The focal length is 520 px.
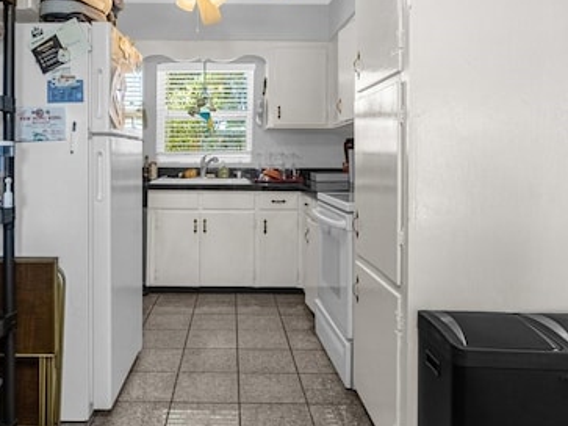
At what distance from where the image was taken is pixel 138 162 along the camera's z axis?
285cm

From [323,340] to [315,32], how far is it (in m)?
2.94

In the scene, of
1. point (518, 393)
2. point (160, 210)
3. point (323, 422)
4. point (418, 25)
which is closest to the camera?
point (518, 393)

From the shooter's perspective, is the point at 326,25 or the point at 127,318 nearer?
the point at 127,318

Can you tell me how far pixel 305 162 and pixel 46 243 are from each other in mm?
3283

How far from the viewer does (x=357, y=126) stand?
2483 mm

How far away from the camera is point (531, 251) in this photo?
1829 mm

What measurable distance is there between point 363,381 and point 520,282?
88 cm

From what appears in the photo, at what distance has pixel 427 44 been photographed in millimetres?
1742

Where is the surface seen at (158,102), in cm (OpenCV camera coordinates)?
(-124, -109, 502)

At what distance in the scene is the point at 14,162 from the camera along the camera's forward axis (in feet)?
6.67

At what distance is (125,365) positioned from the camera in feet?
8.60

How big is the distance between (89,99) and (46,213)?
526 mm

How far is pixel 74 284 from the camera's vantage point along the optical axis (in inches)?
87.0

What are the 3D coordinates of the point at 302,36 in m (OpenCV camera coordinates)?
(0.17, -1.66, 4.86)

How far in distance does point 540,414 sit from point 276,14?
4178mm

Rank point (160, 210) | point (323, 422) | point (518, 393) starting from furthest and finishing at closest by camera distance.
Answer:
point (160, 210)
point (323, 422)
point (518, 393)

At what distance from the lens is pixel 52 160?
84.2 inches

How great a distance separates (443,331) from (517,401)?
24 centimetres

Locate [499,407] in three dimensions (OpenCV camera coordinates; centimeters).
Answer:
(55, 50, 146)

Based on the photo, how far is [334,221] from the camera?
2918 mm

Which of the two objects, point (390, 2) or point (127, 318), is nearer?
point (390, 2)

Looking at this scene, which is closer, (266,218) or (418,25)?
(418,25)
